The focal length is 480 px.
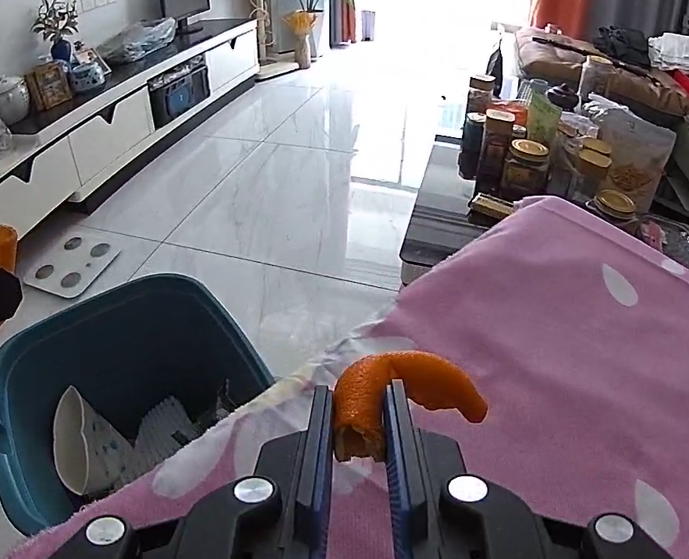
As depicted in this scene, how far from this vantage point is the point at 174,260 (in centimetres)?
145.9

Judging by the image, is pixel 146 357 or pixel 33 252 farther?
pixel 33 252

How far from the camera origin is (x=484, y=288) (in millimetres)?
292

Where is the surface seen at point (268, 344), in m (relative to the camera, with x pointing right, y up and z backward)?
(-0.194, -0.167, -1.213)

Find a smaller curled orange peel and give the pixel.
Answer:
(406, 379)

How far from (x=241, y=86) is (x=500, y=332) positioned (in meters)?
2.750

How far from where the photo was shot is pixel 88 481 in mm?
329

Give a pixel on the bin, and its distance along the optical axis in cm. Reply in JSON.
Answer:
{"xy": [101, 334], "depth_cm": 35.8}

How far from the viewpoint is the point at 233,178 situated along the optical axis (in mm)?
1855

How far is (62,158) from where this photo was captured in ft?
4.723

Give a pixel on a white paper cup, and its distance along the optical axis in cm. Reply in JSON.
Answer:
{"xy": [87, 436], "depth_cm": 34.6}

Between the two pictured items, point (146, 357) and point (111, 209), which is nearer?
point (146, 357)

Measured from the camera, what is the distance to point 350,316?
129.2 cm

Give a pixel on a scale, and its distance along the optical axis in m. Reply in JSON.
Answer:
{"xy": [69, 265], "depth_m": 1.407}

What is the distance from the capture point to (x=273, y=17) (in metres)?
2.914

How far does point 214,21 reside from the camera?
2.539 m

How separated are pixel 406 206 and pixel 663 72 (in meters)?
1.839

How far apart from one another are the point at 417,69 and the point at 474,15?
1.101 m

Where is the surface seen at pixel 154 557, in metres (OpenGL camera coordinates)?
(-0.032, -0.046, -0.065)

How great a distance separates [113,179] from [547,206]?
1.805 meters

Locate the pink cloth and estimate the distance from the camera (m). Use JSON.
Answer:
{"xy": [623, 406], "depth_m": 0.223}

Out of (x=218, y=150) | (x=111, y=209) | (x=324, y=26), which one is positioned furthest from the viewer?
(x=324, y=26)
